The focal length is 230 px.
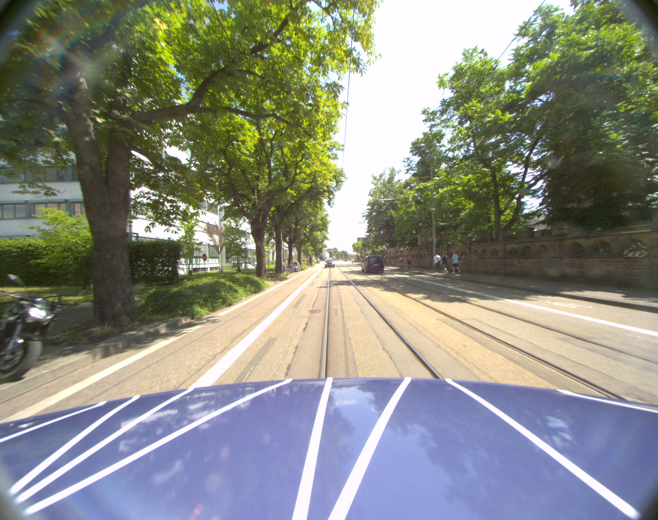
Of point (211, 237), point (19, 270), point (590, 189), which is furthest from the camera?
point (211, 237)

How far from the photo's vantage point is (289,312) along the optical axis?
7.39 m

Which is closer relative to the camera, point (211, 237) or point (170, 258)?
point (170, 258)

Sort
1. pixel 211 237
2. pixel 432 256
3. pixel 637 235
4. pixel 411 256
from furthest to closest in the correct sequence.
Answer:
pixel 411 256
pixel 211 237
pixel 432 256
pixel 637 235

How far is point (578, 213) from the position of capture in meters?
14.9

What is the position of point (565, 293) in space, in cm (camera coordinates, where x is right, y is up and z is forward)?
(932, -122, 915)

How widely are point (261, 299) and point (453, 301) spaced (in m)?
7.93

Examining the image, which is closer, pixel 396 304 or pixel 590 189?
pixel 396 304

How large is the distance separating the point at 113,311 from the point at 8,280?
17191 millimetres

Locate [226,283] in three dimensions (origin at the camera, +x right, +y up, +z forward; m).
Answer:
(-4.79, -0.97, 10.66)

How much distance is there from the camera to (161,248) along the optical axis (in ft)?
46.2

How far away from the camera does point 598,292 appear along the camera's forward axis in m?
8.75

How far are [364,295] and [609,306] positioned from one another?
7777 mm

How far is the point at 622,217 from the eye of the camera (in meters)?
15.1

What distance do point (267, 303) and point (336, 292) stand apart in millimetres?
4007

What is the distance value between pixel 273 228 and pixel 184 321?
21.9 metres

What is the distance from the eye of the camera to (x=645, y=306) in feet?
21.5

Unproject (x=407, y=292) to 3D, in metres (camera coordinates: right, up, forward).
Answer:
(3.78, -1.43, 11.26)

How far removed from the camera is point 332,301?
9.14 meters

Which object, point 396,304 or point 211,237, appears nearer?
point 396,304

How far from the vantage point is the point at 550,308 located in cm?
720

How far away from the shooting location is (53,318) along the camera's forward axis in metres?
3.71

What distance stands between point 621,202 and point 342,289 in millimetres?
20209
